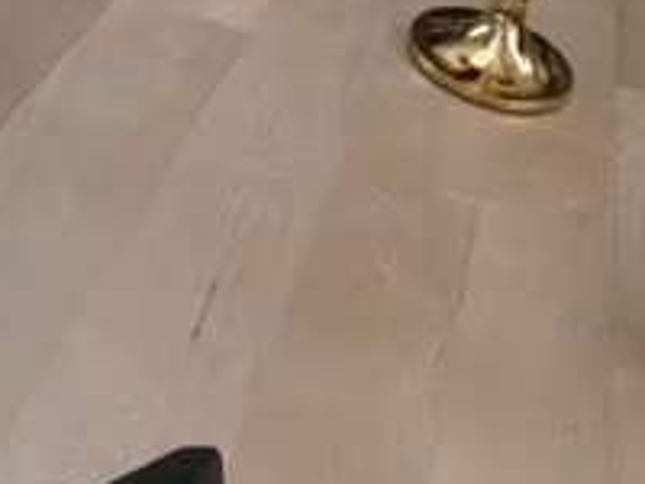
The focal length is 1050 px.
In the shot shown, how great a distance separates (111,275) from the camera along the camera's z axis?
28.2cm

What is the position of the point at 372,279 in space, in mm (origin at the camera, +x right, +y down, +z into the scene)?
(15, 11, 305)

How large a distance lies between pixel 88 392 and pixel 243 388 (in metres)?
0.036

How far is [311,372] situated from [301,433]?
0.069 feet

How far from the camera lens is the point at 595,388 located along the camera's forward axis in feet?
0.950

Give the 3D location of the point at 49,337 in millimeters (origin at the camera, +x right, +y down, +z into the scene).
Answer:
(-65, 23, 261)

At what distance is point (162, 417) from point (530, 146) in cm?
18.9

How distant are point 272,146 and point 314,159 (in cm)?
1.4

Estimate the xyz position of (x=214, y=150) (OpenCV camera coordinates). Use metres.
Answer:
(-0.032, -0.028, 0.334)

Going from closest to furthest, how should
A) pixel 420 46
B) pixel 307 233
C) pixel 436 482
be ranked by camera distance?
pixel 436 482 < pixel 307 233 < pixel 420 46

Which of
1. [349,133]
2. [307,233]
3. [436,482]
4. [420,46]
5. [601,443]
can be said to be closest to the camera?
[436,482]

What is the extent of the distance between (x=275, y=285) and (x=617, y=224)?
0.434 feet

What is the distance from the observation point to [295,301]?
0.952 feet

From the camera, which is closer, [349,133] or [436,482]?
[436,482]

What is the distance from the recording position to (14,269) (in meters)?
0.276

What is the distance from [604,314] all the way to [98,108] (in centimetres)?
16.9

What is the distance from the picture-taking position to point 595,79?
434 millimetres

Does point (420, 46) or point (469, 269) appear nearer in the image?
point (469, 269)

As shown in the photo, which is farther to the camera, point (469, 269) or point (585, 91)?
point (585, 91)

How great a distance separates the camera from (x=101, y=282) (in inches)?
10.99

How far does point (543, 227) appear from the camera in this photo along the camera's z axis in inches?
13.51

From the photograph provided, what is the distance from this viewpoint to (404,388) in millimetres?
274

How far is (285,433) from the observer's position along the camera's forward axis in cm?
25.4
